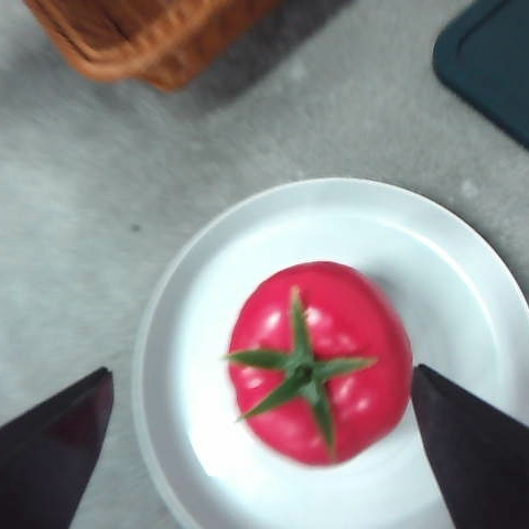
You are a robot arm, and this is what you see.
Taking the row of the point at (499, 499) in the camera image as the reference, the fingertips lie above it.
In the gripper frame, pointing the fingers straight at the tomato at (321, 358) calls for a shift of 21 mm to the right and 28 mm down.
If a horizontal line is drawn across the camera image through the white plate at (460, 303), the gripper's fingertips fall below it.
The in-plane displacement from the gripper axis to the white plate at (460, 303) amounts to 92 mm to the right and 30 mm down.
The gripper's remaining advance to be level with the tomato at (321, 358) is 55 mm.
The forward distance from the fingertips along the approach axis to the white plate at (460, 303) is 106 mm.
